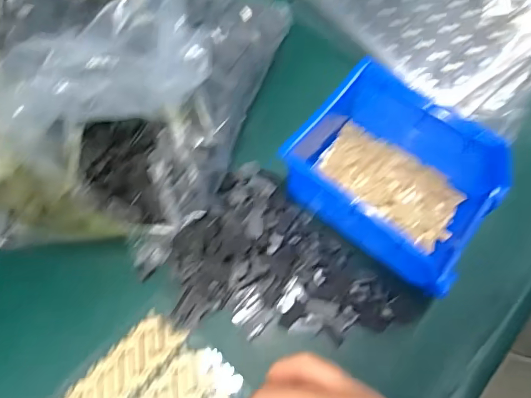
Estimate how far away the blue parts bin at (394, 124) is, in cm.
31.3
